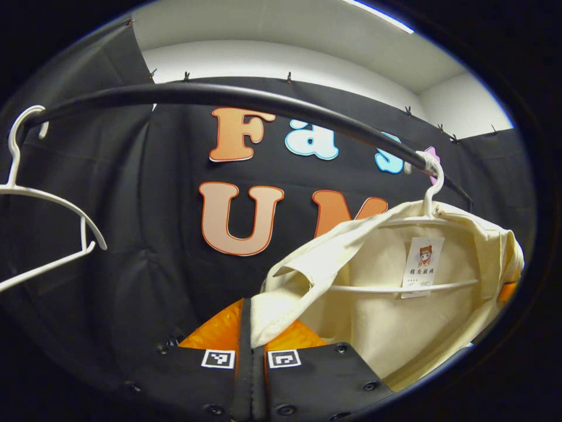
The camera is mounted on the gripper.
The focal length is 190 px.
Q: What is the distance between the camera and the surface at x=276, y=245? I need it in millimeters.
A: 734 millimeters.
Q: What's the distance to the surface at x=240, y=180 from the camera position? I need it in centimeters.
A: 73.1 centimeters.
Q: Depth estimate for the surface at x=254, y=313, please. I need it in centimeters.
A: 10.9 centimeters.
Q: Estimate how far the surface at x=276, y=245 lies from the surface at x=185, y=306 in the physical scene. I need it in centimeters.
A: 54.8 centimeters.
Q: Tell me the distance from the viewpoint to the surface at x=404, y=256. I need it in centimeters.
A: 19.3 centimeters.
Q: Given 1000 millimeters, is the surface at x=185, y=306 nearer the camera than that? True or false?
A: True.
